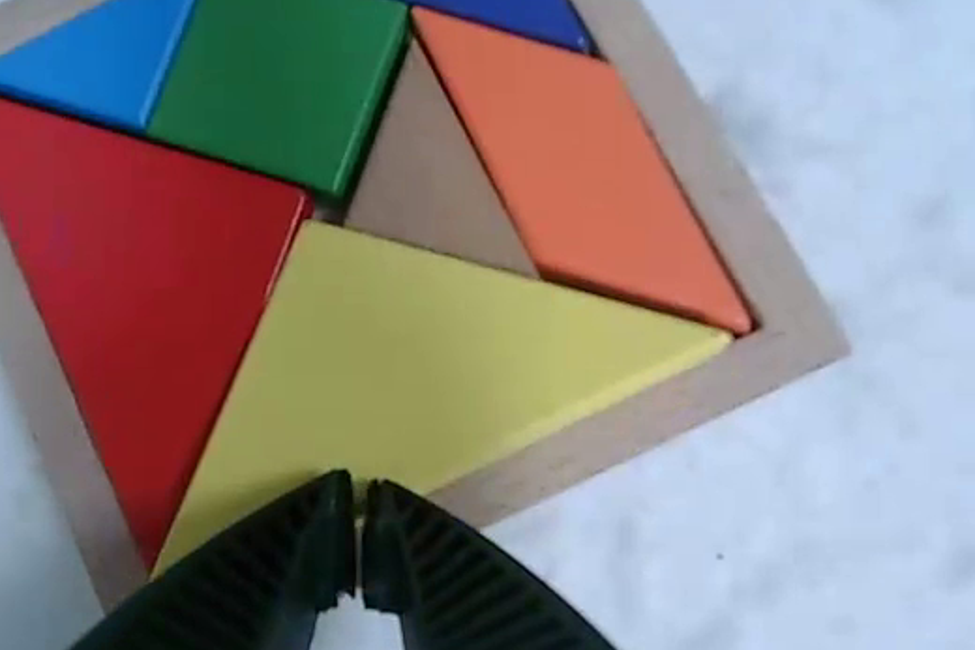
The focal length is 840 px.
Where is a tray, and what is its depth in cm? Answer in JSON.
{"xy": [25, 321], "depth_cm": 14.8}
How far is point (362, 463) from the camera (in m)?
0.137
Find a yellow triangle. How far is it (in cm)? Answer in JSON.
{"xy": [432, 360], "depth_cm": 13.8}
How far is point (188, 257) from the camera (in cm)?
14.5
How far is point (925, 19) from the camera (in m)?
0.146
